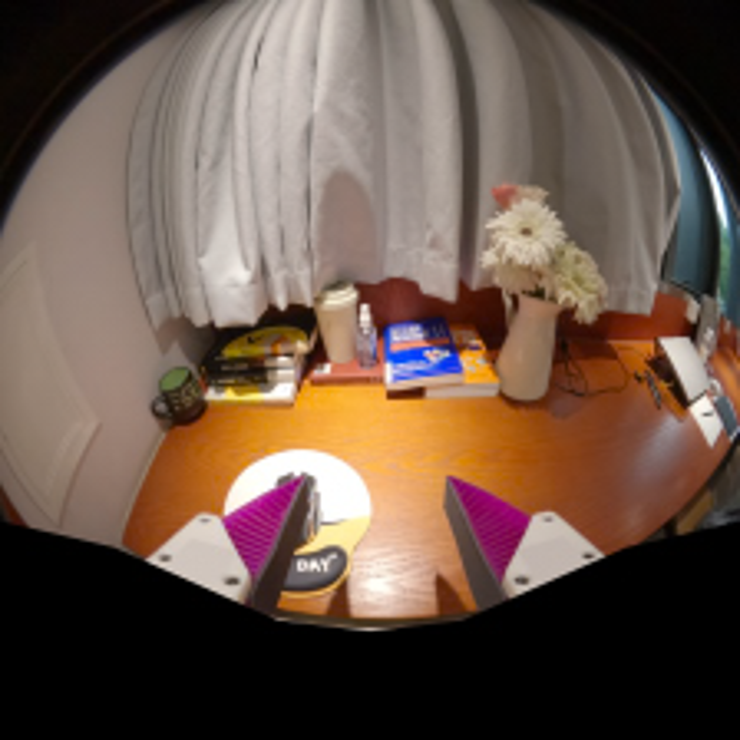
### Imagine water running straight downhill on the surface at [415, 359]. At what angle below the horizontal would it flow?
7 deg

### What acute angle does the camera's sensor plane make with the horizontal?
52 deg

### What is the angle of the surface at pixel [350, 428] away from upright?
90 deg

